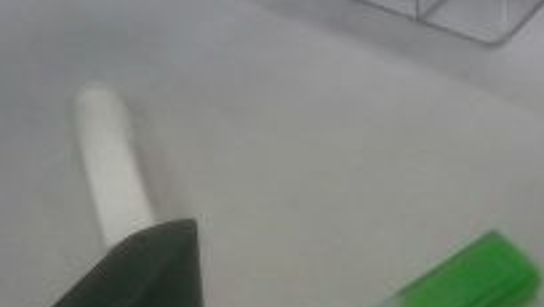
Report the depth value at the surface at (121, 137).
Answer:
Its depth is about 0.246 meters.
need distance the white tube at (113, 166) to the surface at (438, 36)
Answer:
The distance is about 0.156 meters.
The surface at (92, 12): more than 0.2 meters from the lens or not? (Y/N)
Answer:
Y
